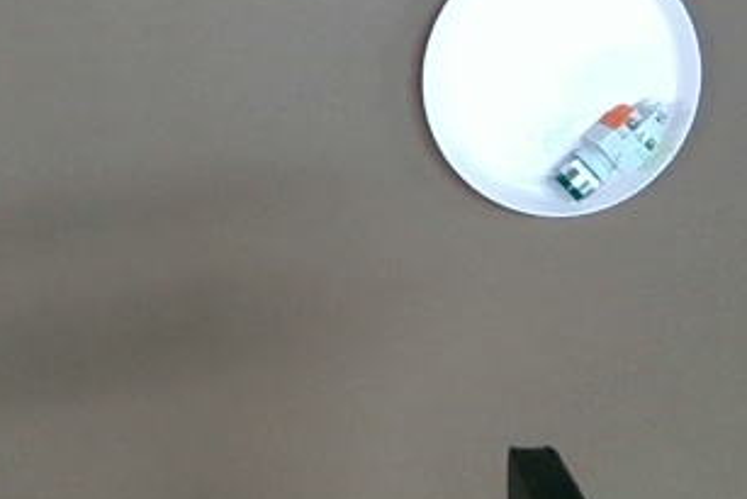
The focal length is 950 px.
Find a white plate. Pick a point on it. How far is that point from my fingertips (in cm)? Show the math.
Where the fingertips would meet: pixel (230, 468), depth: about 16.4 cm
White plate: pixel (531, 62), depth: about 63.2 cm
Ahead = object depth - fingertip depth = 63.2 - 16.4 = 46.8 cm
Right of the fingertips: about 17.1 cm
Down from the fingertips: about -10.2 cm
Distance = sqrt(ahead^2 + right^2 + down^2) = sqrt(46.8^2 + 17.1^2 + (-10.2)^2) = 50.9 cm
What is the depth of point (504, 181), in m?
0.638
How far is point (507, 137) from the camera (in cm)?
63.8
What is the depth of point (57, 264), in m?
0.657
